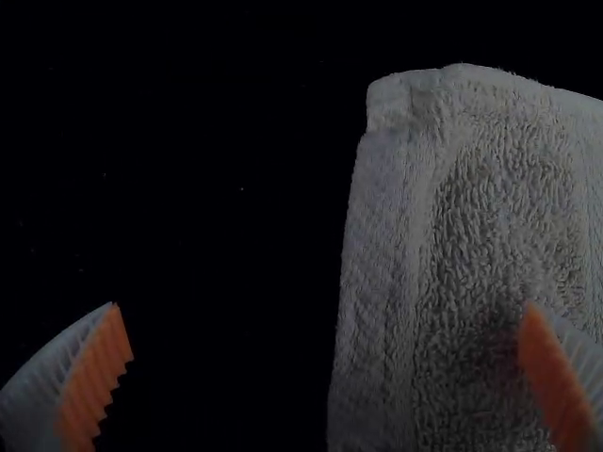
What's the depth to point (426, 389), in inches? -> Close to 4 in.
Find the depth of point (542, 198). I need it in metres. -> It's roughly 0.12 m from the lens.
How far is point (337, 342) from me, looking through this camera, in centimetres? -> 11 cm or so.
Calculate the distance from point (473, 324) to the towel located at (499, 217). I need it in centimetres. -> Close to 3 cm.
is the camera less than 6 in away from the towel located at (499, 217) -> Yes.
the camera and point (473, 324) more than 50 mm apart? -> Yes.
